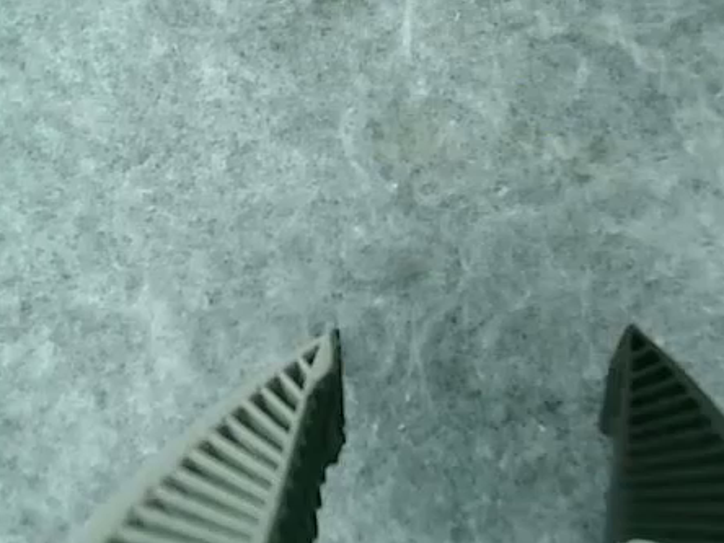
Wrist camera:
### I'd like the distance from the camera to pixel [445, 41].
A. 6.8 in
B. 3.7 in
A.

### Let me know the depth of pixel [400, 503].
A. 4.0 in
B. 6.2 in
B.

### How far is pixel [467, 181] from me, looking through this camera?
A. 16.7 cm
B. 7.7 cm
A.

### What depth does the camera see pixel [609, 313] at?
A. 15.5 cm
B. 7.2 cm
A.

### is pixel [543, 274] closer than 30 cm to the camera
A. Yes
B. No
A.

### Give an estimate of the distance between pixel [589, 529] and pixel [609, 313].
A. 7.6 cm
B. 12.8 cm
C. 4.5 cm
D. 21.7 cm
C.

